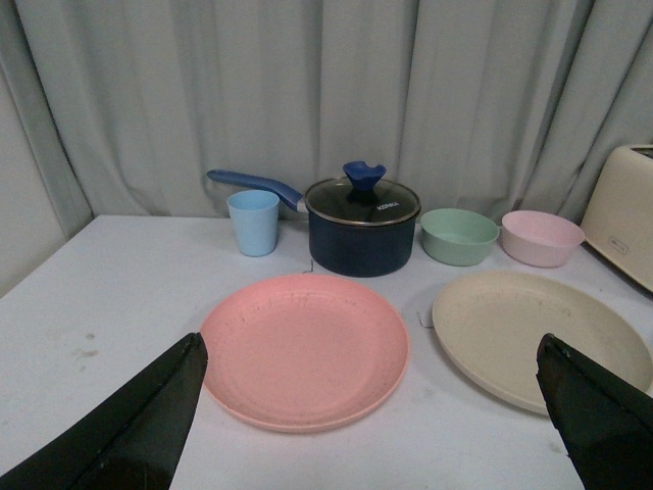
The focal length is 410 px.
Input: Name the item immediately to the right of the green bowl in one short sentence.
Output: A pink bowl is immediately to the right of the green bowl.
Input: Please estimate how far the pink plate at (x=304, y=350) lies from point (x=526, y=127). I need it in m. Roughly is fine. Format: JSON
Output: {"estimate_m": 0.47}
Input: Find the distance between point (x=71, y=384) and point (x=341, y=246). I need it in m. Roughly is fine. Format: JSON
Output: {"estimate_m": 0.35}
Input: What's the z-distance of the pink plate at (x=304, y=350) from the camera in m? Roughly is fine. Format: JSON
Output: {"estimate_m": 0.46}
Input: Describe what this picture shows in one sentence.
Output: A white table holds a pink plate, a beige plate, a blue cup, a dark blue pot with a lid, a green bowl, a pink bowl and a cream-colored appliance that looks like a toaster, with two dark gripper fingers in the foreground.
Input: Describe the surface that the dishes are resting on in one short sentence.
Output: The dishes are on a white tabletop.
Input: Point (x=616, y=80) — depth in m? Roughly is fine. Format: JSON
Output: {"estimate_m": 0.57}
